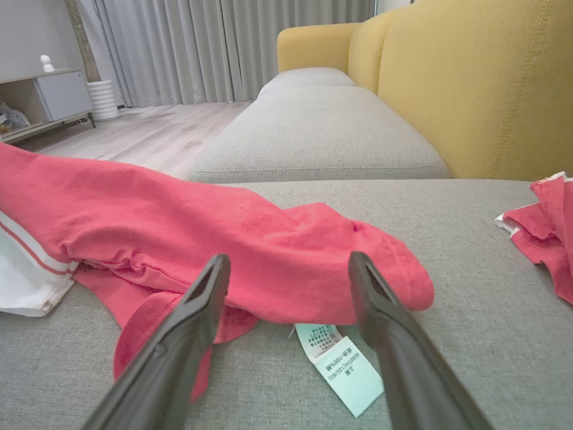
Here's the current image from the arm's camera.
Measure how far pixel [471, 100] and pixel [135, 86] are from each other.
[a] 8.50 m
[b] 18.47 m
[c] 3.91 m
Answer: c
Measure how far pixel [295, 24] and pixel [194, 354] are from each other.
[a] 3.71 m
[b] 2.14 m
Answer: a
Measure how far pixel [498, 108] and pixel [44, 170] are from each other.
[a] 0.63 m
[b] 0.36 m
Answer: a
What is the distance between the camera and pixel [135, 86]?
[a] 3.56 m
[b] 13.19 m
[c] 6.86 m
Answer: a
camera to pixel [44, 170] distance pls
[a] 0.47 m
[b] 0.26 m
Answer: b
